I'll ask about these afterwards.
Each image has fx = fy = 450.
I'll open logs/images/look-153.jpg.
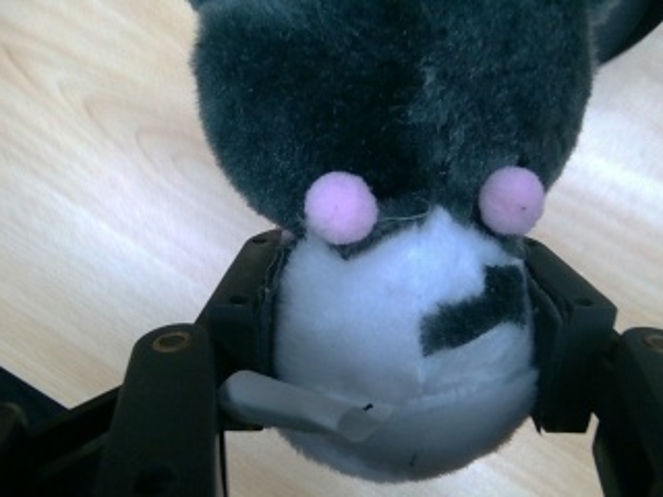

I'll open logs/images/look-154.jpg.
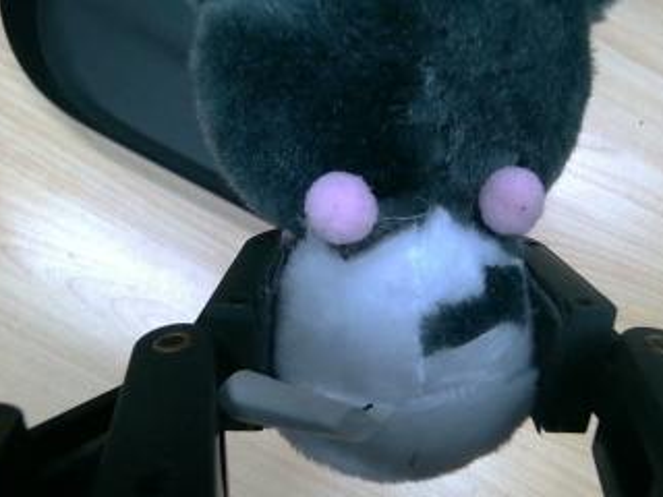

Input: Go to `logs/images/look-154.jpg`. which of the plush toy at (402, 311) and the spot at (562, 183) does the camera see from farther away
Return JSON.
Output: {"value": "spot at (562, 183)"}
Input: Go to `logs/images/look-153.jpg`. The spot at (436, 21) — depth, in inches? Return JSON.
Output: {"value_in": 2.4}
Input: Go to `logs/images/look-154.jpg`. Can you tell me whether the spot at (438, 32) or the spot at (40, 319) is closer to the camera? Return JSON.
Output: {"value": "spot at (438, 32)"}
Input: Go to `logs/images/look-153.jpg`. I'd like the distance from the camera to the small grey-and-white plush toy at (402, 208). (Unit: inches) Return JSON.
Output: {"value_in": 2.8}
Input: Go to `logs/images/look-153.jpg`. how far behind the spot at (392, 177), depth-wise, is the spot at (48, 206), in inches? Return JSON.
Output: {"value_in": 6.3}
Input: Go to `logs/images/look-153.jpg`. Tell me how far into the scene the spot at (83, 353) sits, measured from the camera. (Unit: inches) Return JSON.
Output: {"value_in": 9.2}
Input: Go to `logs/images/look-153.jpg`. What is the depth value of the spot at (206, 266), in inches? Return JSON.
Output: {"value_in": 8.8}
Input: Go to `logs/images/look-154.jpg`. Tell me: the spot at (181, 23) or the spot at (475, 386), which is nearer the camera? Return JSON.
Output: {"value": "spot at (475, 386)"}
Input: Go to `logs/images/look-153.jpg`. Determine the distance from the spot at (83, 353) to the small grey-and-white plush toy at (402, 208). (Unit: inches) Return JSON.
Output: {"value_in": 8.6}
